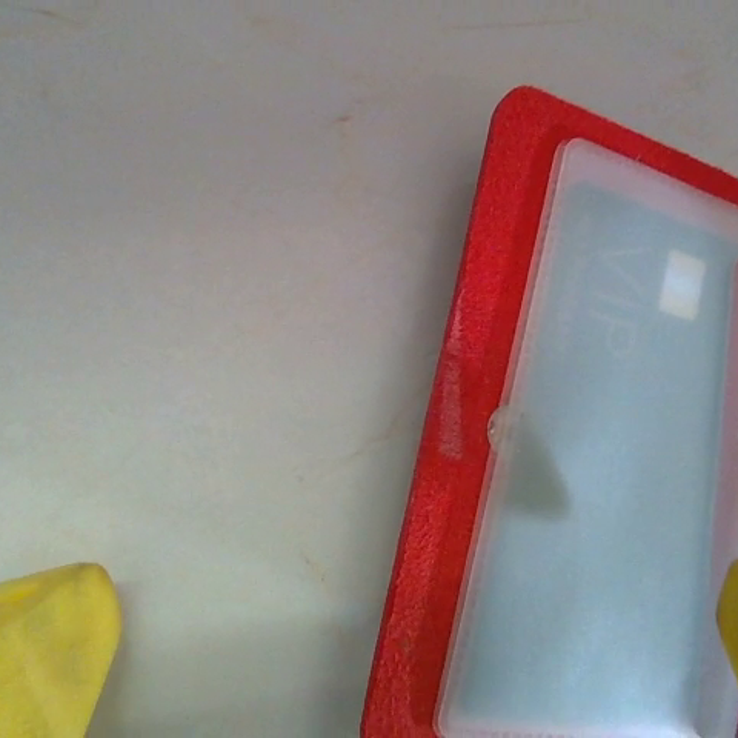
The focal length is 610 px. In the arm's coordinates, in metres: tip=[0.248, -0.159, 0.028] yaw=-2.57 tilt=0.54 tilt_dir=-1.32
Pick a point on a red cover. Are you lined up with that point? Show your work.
Red cover: pixel (532, 123)
Going straight down, the gripper lands at: (415, 593)
Error right in the picture ≈ 0.019 m
Error up in the picture ≈ 0.074 m
Picture right, in the arm's axes = (cos(yaw), sin(yaw)) = (cos(-2.57), sin(-2.57)) = (-0.841, -0.541)
Picture up, in the arm's axes = (-sin(yaw), cos(yaw)) = (0.541, -0.841)
Move = error right × picture right + error up × picture up = 0.019 × (-0.841, -0.541) + 0.074 × (0.541, -0.841) = (0.024, -0.073) m
New position = tip + move = (0.248, -0.159) + (0.024, -0.073) = (0.272, -0.232) m
Length of the move = √(0.024² + (-0.073)²) = 0.077 m
Lined up (within 0.02 m)? 0.077 ≥ 0.02, so no
